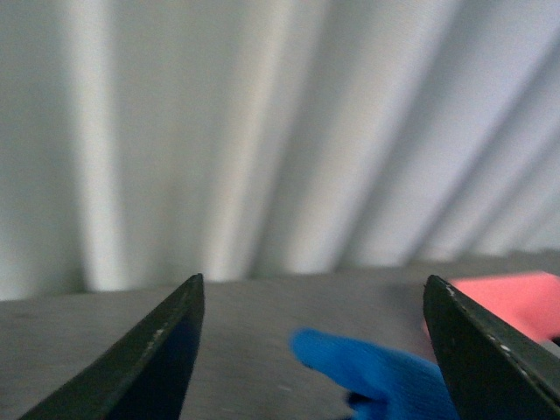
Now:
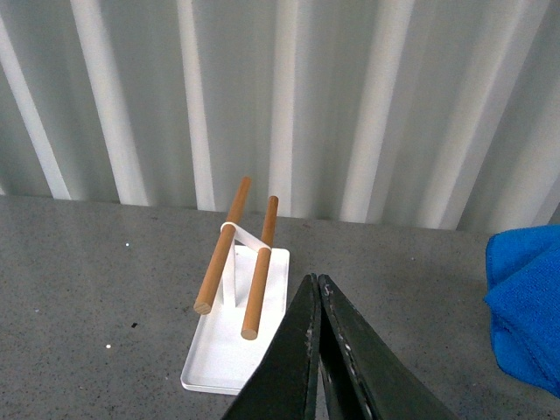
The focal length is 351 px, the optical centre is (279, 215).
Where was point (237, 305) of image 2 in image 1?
out of view
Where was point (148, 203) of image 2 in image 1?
out of view
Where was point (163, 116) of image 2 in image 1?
out of view
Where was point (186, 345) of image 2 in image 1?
out of view
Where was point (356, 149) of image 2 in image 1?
[224, 226]
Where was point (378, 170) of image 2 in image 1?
[254, 250]
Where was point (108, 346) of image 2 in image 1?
out of view
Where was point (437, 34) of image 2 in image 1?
[318, 94]
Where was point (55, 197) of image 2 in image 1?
out of view
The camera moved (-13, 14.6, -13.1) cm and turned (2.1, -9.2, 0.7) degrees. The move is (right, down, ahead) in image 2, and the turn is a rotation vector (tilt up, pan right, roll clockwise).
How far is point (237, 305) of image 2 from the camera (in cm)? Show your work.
Same point in image 1: out of view, so can't triangulate
Estimated depth ~ 47.1 cm
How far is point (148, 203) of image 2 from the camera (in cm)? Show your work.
Same point in image 1: out of view, so can't triangulate
Estimated depth ~ 68.7 cm
